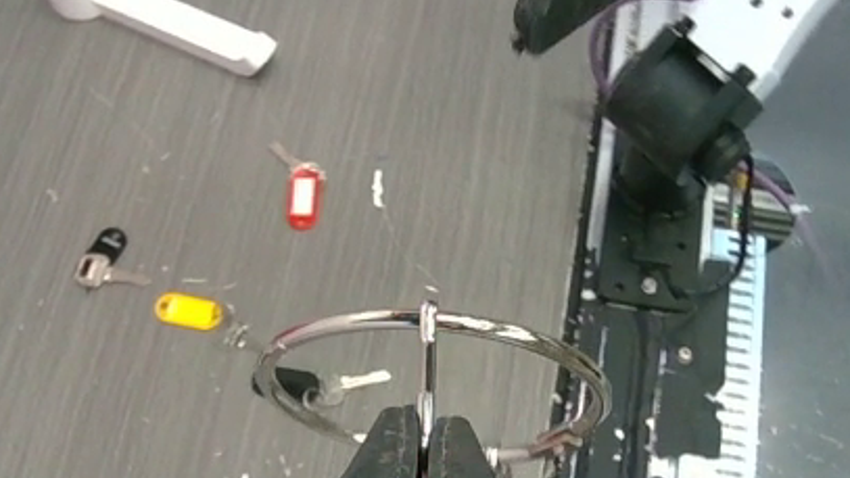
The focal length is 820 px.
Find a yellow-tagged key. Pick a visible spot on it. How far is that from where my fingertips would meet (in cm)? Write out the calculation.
Where the fingertips would meet: pixel (416, 426), depth ≈ 14.9 cm
Yellow-tagged key: pixel (180, 309), depth ≈ 58.0 cm
Forward = object depth − fingertip depth = 58.0 − 14.9 = 43.1 cm
Right of the fingertips ≈ -17.4 cm
Down from the fingertips ≈ -3.3 cm
Total distance = √(forward² + right² + down²) = √(43.1² + (-17.4)² + (-3.3)²) = 46.6 cm
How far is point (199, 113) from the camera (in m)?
0.64
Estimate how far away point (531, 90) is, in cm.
64.6
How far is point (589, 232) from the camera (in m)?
0.60
